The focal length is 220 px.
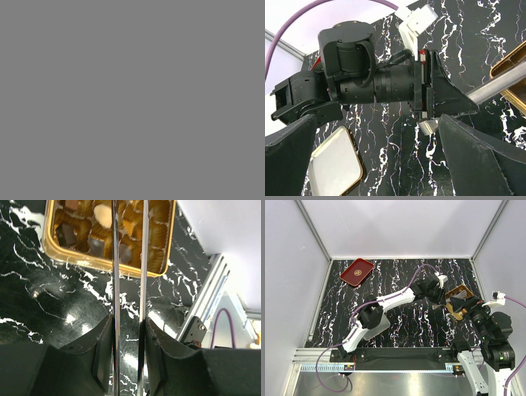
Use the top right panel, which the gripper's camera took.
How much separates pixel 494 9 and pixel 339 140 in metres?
0.563

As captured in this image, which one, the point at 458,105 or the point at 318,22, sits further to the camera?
the point at 318,22

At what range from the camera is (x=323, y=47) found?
24.7 cm

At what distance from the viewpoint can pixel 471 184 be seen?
0.331 feet

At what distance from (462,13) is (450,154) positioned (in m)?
0.571

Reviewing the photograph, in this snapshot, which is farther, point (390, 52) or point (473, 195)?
point (390, 52)

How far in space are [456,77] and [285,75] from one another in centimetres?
82.8

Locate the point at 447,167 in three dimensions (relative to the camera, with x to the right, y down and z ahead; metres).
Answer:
(0.106, 0.145, 0.460)

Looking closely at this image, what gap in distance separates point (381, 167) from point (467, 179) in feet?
1.530

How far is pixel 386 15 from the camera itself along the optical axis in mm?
806

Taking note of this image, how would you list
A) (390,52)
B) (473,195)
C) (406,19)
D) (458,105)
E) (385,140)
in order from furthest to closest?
(390,52) > (385,140) > (458,105) > (406,19) > (473,195)

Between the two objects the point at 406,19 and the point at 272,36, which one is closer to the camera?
the point at 406,19

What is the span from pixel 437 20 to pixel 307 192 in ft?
2.159

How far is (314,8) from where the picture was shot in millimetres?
823

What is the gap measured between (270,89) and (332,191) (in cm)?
59.5

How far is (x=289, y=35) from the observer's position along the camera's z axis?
0.973 meters

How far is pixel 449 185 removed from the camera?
44.4cm

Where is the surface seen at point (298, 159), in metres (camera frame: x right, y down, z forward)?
(-0.053, 0.033, 0.115)

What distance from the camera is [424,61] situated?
0.299 metres

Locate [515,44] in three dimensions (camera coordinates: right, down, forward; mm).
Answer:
(263, -119, 490)

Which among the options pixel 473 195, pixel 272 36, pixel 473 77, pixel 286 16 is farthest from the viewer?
pixel 272 36

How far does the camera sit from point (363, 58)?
27.1cm

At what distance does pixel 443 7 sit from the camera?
659 mm
